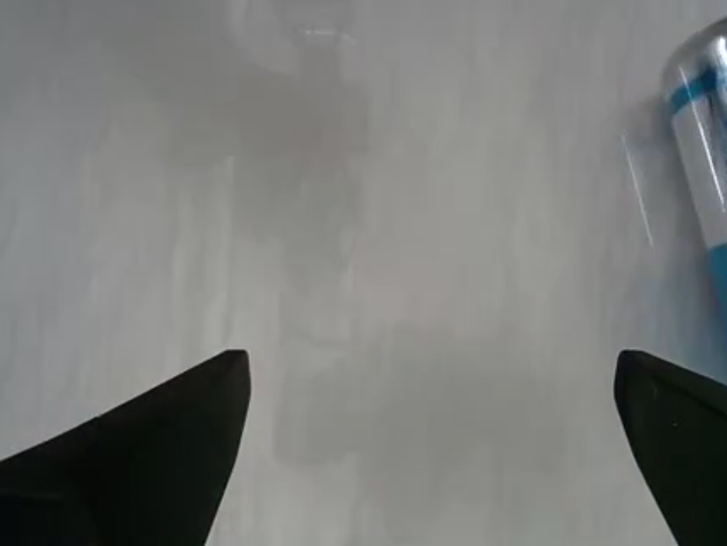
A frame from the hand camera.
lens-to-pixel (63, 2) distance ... 23.2 cm
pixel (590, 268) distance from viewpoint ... 19.8 cm
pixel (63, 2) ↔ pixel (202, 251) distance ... 12.5 cm
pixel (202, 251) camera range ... 21.0 cm
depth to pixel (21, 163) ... 22.1 cm
